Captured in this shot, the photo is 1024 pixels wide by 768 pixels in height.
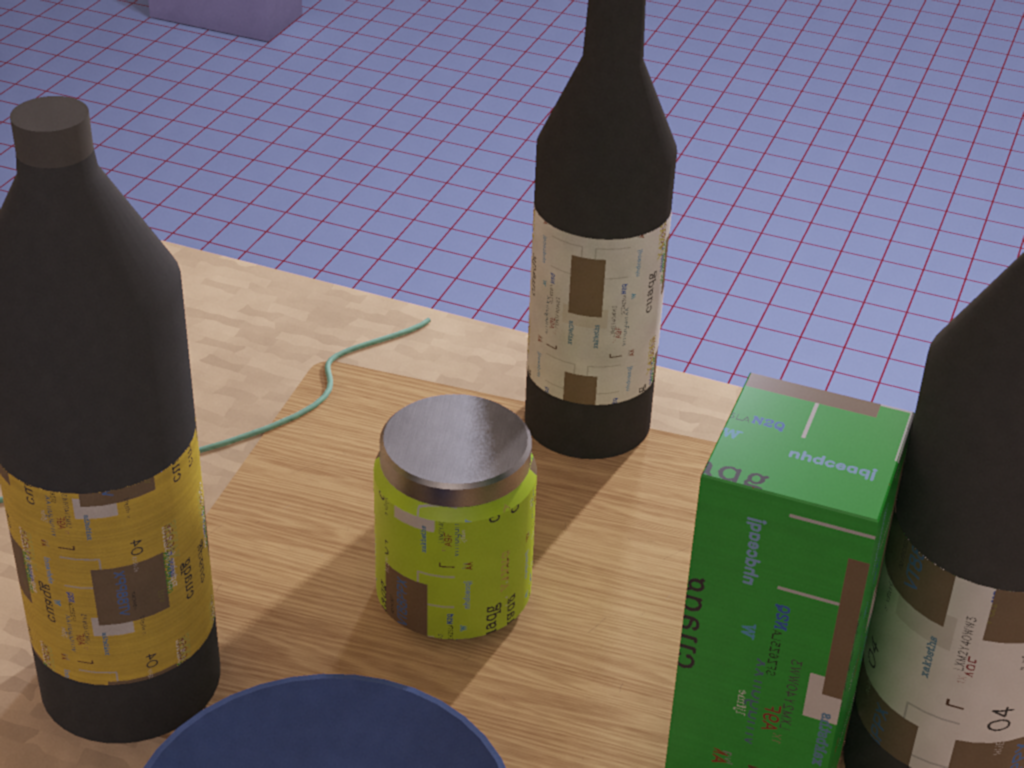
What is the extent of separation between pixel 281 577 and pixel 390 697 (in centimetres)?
14.3

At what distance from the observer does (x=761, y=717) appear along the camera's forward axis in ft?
2.405

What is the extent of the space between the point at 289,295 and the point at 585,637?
36.3 cm

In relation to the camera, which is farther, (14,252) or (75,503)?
(75,503)

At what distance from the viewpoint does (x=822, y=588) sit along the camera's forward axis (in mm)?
681

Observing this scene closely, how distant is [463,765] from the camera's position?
30.34 inches

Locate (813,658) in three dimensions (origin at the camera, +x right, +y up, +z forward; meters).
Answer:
(0.124, -0.113, 0.703)

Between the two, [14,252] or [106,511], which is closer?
[14,252]

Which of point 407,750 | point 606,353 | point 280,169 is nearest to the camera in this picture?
point 407,750

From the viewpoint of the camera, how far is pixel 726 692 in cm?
73.2

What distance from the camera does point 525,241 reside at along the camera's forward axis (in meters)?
2.459

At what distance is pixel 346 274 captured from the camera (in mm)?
2375

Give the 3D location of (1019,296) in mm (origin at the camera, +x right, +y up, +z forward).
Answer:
(192, 33, 646)

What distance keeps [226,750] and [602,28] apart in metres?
0.398

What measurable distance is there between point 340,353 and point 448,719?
1.145 feet

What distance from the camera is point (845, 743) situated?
2.685 feet

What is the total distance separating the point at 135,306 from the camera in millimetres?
687
